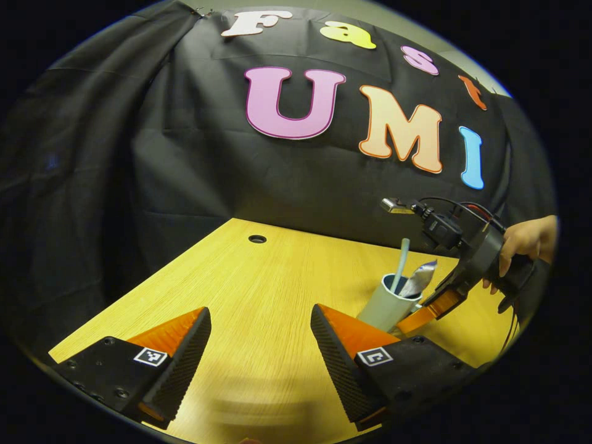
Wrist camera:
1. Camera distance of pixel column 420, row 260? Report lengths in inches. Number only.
23.0
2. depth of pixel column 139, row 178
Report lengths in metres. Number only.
0.496
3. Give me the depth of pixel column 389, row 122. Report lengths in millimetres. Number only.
516
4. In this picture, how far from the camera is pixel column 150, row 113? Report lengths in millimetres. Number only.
437
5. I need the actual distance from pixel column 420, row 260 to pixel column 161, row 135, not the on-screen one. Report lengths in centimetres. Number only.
101.1
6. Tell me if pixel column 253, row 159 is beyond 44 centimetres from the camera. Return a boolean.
true
